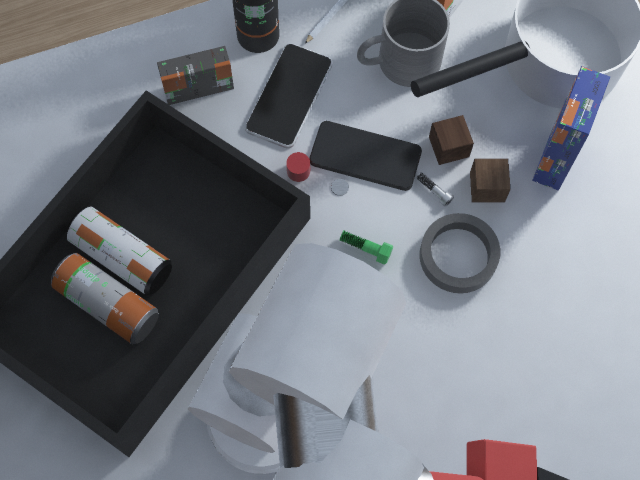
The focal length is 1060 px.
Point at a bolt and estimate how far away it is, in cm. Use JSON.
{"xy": [368, 246], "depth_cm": 135.4}
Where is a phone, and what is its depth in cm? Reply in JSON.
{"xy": [365, 155], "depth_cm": 141.3}
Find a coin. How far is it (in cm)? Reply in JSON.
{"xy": [339, 187], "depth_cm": 140.3}
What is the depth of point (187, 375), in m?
1.295
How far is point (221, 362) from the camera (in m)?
1.088
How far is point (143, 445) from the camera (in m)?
1.281
